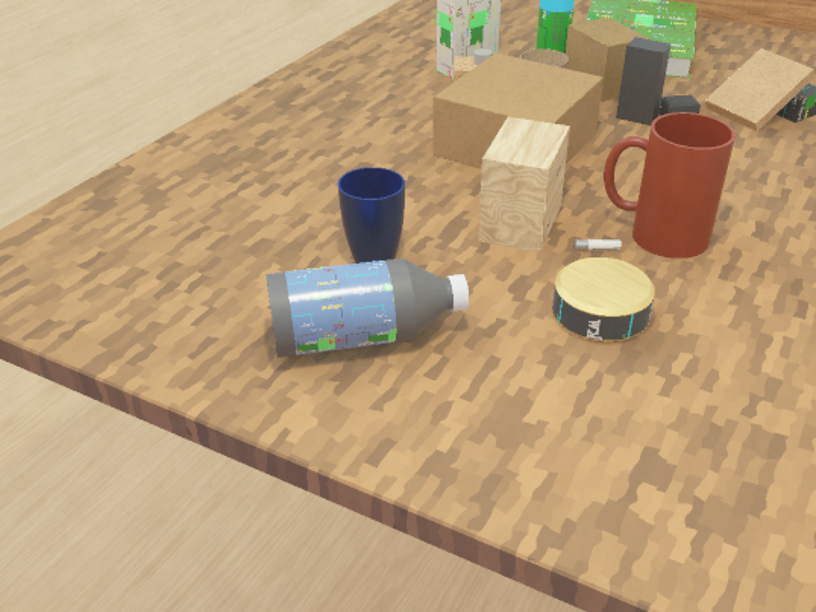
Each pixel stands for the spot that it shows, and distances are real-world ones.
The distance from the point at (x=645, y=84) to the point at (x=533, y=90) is 16 cm.
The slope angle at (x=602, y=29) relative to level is 0 degrees.
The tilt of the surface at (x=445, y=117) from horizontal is 90 degrees.
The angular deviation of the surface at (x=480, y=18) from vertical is 0 degrees.
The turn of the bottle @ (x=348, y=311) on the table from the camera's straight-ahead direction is 79 degrees.
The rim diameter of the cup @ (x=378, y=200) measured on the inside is 6 cm.
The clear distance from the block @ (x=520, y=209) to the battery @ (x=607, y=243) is 3 cm.
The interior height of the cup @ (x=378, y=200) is 8 cm.
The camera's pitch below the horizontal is 36 degrees.
